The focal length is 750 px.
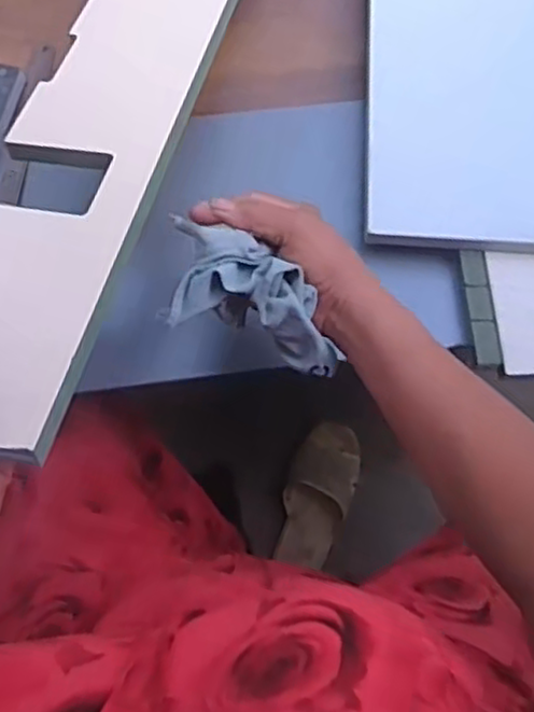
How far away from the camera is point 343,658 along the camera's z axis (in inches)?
11.18

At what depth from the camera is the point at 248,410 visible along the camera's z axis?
1.01 metres

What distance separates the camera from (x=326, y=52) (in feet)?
2.20

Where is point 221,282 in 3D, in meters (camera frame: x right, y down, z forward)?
(-0.028, -0.046, 0.464)

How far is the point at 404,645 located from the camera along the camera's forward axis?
288mm

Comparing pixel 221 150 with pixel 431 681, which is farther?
pixel 221 150

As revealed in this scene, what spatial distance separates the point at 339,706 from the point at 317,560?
33.87 inches

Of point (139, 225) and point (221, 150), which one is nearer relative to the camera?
point (139, 225)

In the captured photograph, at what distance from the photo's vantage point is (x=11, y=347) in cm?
48.9

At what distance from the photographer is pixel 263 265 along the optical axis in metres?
0.47

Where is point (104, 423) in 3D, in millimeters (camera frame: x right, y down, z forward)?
(-147, 61, 685)

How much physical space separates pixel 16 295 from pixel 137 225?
0.307 feet

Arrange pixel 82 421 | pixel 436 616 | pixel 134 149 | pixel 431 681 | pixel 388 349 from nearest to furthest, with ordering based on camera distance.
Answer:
pixel 431 681
pixel 388 349
pixel 134 149
pixel 436 616
pixel 82 421

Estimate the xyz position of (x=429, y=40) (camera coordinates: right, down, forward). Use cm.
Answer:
(14.2, -27.5, 64.1)

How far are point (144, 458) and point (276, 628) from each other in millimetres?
431

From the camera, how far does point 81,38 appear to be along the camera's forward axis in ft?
1.91

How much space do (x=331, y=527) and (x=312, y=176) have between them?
0.60 meters

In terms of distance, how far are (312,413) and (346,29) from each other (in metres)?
0.58

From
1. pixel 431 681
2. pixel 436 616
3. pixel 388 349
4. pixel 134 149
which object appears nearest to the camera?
pixel 431 681

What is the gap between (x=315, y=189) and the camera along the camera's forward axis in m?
0.66

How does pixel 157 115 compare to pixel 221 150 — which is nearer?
pixel 157 115

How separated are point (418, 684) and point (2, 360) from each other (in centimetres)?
33.1

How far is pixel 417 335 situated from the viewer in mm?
445
